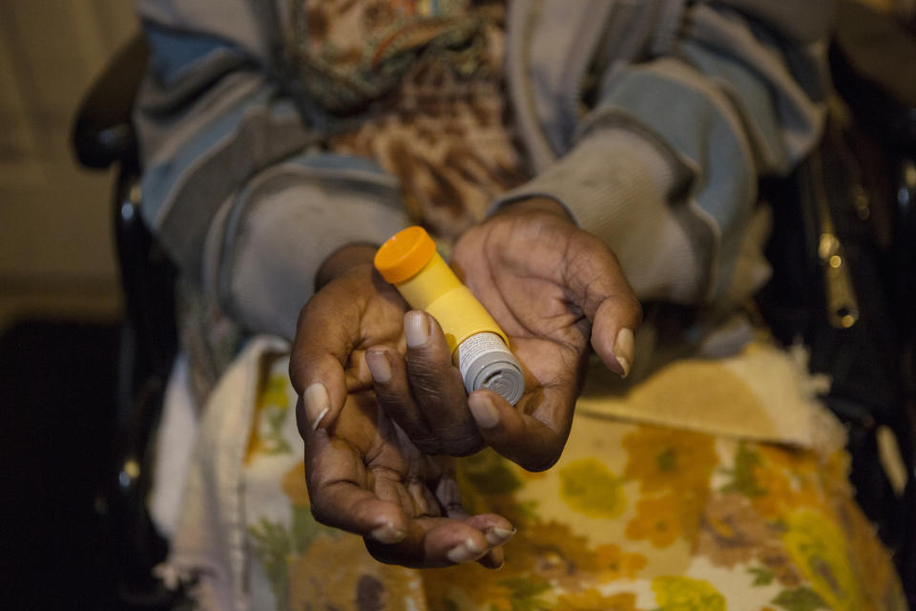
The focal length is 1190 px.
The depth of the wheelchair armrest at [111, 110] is 89.5 centimeters.
